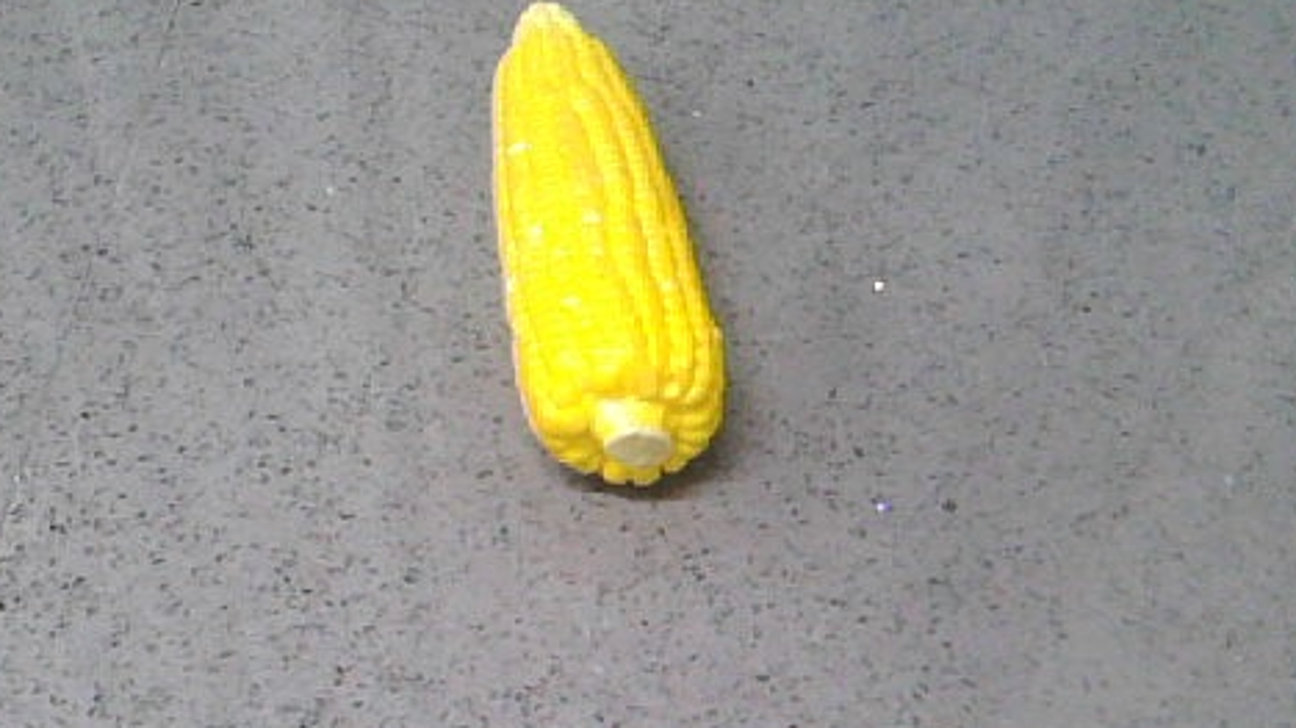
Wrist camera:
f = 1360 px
Query: What's the range from the camera to the corn located at (607, 308) (centimetres)?
Result: 31.8
Query: Can I get the width of the corn located at (607, 308) (centimetres)?
Result: 4.7
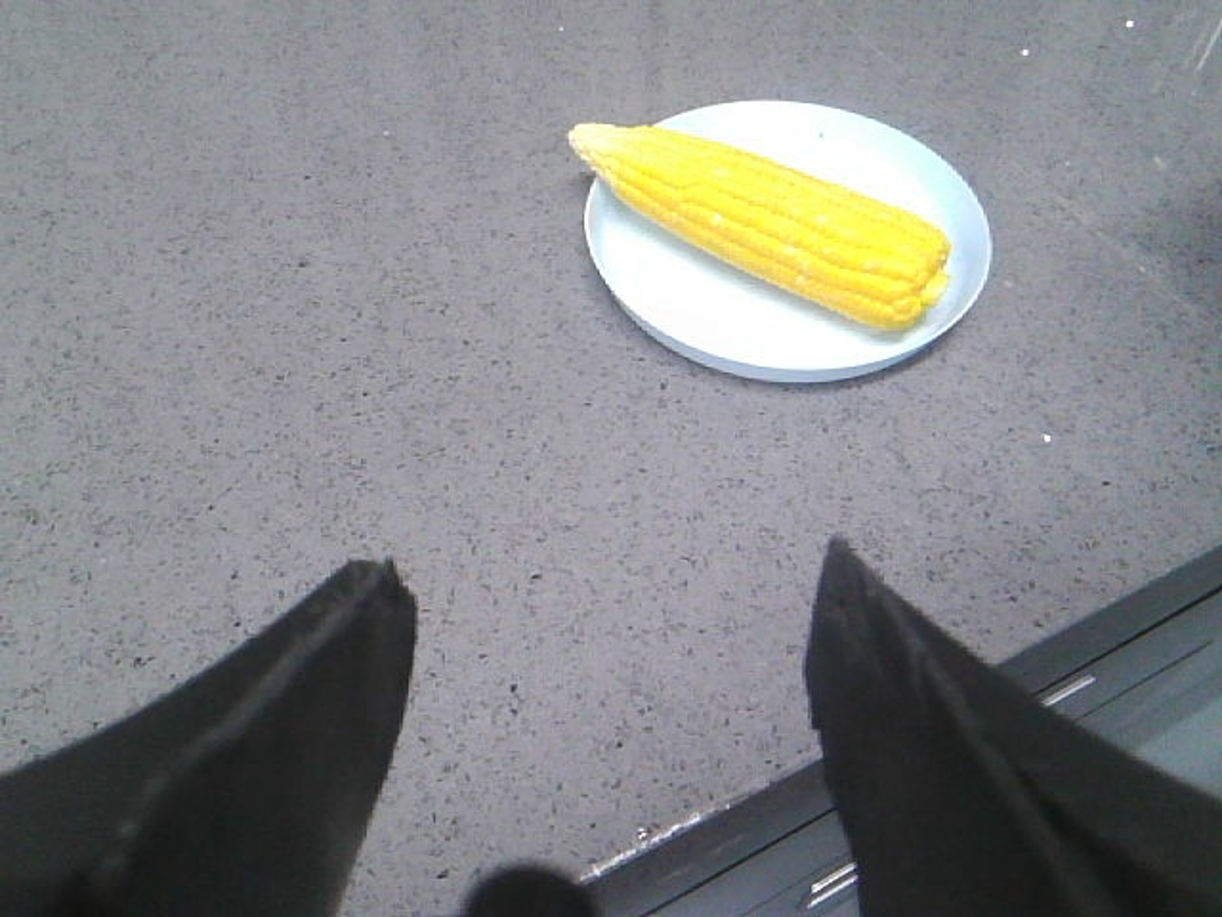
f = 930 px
Query: What's the range from the camera to the corn located at (860, 256) (centimetres)?
Result: 38.0
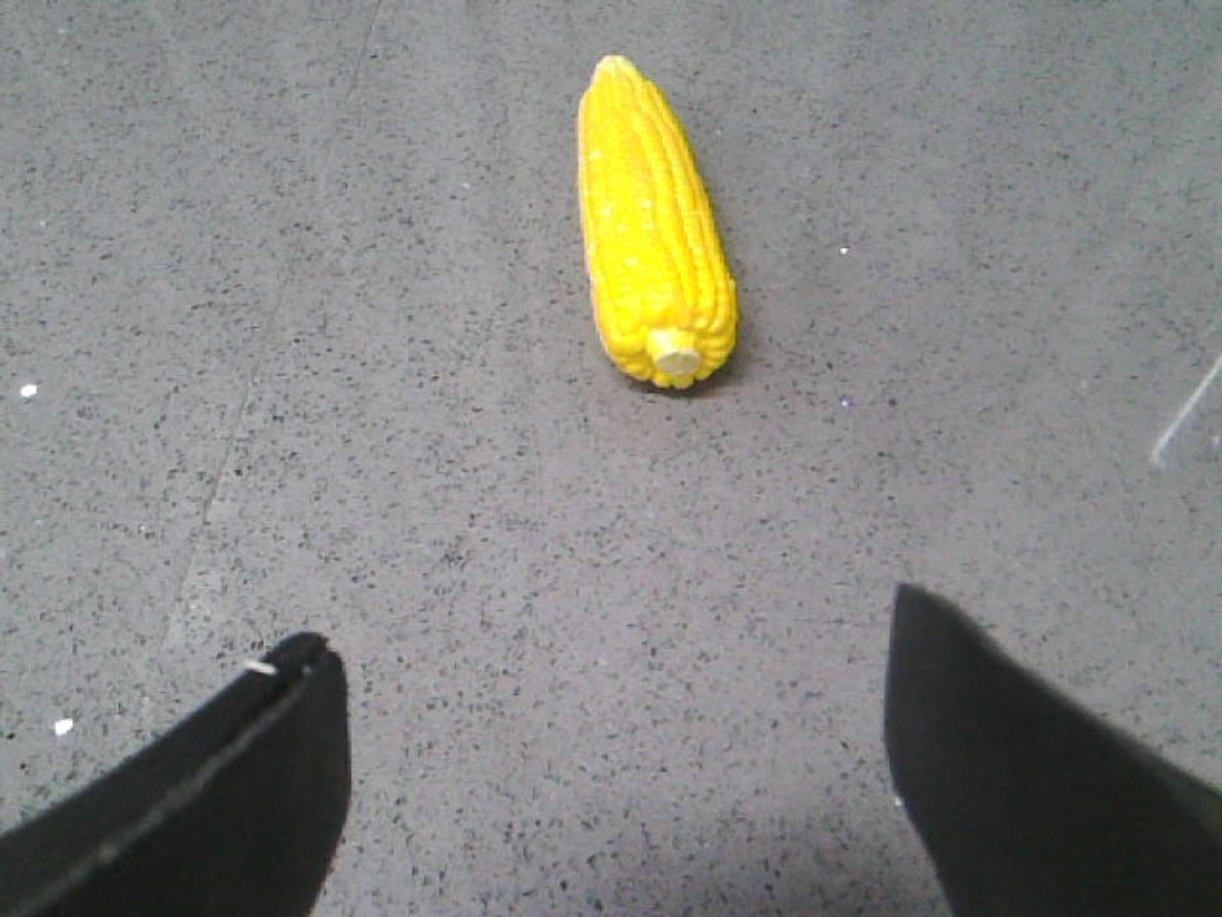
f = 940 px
Query: What's the range from the camera to the corn located at (655, 262) (centimetres)?
Result: 32.1
